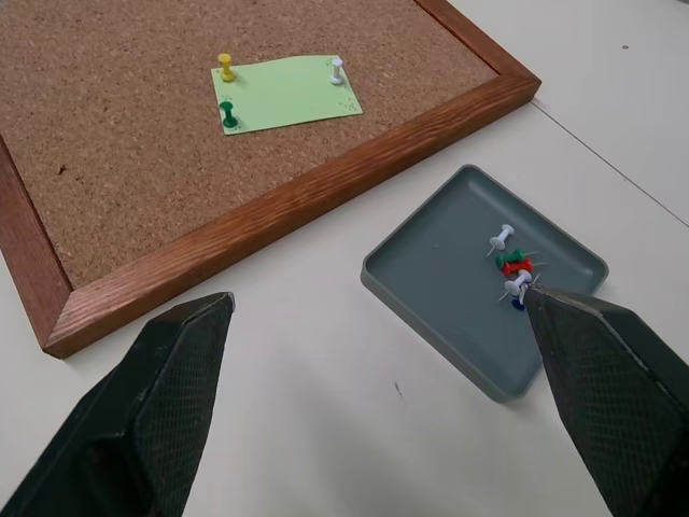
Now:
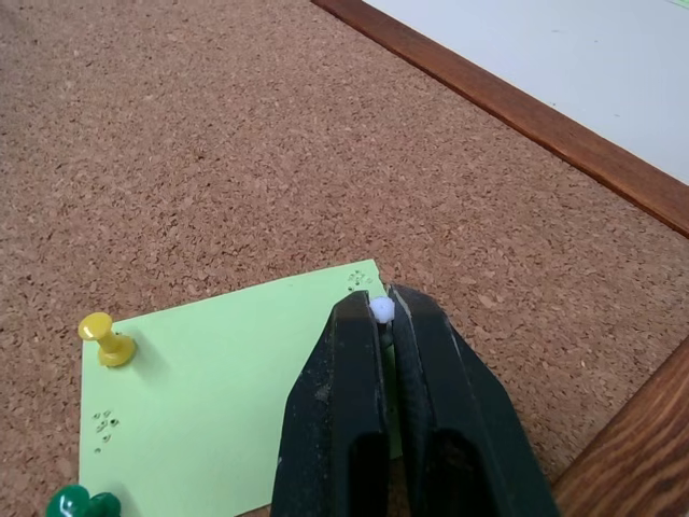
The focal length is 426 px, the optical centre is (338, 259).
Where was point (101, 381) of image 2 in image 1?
[222, 86]
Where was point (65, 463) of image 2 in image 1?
[213, 109]
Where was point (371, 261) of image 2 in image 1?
[338, 55]
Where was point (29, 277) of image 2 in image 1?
[179, 47]
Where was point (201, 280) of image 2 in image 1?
[260, 56]
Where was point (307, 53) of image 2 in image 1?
out of view
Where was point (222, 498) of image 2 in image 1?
[275, 122]
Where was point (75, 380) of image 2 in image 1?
[211, 85]
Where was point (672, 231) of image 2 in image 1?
[480, 59]
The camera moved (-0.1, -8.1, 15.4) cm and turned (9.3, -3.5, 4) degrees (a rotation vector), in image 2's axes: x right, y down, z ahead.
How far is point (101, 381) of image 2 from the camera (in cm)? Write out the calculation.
Same point in image 1: (222, 86)
Lens distortion: small
Without the rotation = (222, 86) rotated by (-9.3, 3.5, -4) degrees = (246, 171)
Shift in y = 171 − 381 = -210 px
Pixels from centre = 171 − 259 = -88 px
Depth = (focal length × move down − pixels from centre × move ahead) ÷ shift = (426 × (-8.1) − (-88) × 15.4) ÷ (-210) = (-3450.6 − (-1355.2)) ÷ (-210) = -2095.4 ÷ (-210) = 10.0 cm
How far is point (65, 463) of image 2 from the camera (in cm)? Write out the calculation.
Same point in image 1: (213, 109)
Lens distortion: small
Without the rotation = (213, 109) rotated by (-9.3, 3.5, -4) degrees = (238, 192)
Shift in y = 192 − 463 = -271 px
Pixels from centre = 192 − 259 = -67 px
Depth = (focal length × move down − pixels from centre × move ahead) ÷ shift = (426 × (-8.1) − (-67) × 15.4) ÷ (-271) = (-3450.6 − (-1031.8)) ÷ (-271) = -2418.8 ÷ (-271) = 8.9 cm
